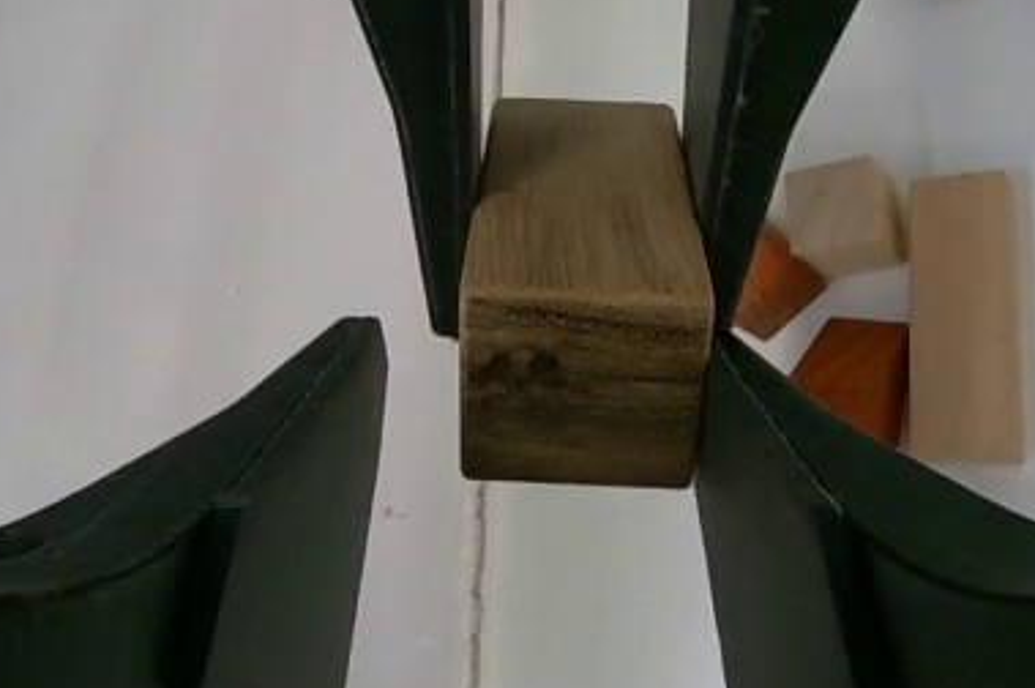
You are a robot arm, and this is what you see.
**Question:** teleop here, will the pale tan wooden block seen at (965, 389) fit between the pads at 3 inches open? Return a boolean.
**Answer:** True

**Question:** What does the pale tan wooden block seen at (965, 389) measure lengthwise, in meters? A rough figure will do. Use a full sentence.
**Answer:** Based on the photo, the length of the pale tan wooden block seen at (965, 389) is estimated at 0.09 meters.

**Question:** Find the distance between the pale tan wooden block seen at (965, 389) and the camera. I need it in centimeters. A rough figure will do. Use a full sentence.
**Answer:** The camera is separated from the pale tan wooden block seen at (965, 389) by 32 centimeters.

